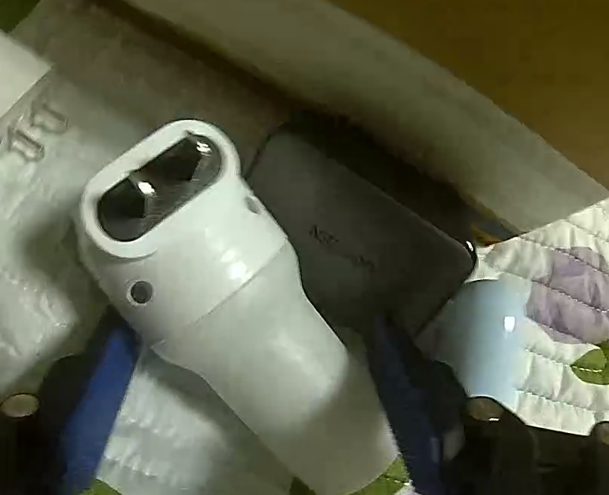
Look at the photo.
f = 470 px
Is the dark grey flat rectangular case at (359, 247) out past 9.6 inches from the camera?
no

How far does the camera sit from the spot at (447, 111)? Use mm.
112 millimeters

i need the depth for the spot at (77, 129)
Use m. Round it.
0.13 meters

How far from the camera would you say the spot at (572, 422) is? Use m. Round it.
0.14 meters

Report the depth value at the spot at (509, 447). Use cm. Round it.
7 centimeters

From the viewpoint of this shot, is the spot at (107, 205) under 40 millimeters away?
no

